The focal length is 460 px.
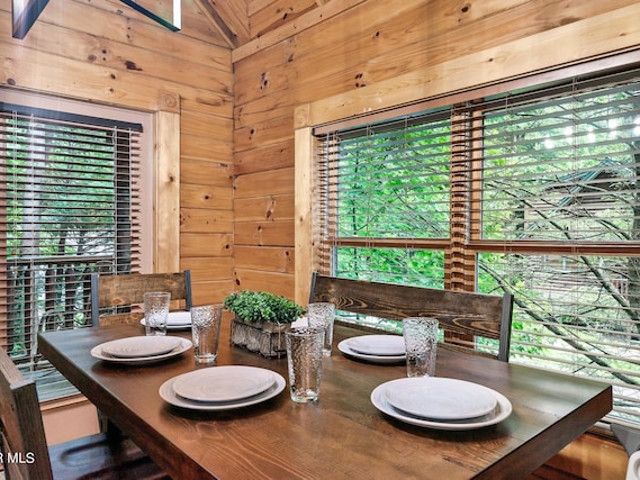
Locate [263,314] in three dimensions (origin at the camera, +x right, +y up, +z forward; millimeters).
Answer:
(-155, -205, 1283)

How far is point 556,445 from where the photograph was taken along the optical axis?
0.84 metres

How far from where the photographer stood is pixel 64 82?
8.33 feet

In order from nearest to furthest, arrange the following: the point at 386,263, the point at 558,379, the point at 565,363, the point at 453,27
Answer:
the point at 558,379 < the point at 565,363 < the point at 453,27 < the point at 386,263

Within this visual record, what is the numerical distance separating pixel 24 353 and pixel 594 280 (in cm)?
269

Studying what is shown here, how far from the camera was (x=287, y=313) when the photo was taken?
1.29m

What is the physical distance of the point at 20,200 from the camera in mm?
2447

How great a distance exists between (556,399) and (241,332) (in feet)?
2.80

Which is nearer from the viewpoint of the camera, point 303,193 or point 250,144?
point 303,193

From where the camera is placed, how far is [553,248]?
164cm

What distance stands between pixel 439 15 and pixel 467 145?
595 millimetres

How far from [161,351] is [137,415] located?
390 mm

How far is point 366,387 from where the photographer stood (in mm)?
1057

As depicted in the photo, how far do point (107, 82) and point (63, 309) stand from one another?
130cm

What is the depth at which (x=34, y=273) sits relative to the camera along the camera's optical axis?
2491mm

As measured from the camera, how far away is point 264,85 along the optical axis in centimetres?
296

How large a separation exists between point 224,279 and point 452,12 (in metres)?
2.12

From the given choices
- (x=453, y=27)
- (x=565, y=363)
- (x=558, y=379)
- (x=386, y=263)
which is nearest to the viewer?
(x=558, y=379)

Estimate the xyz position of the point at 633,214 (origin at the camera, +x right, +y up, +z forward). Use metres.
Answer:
(1.03, 0.08, 1.49)

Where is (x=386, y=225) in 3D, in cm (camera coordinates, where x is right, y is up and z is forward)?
(33, 7, 227)

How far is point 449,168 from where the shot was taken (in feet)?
6.56

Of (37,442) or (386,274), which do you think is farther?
(386,274)

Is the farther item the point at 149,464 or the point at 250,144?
the point at 250,144
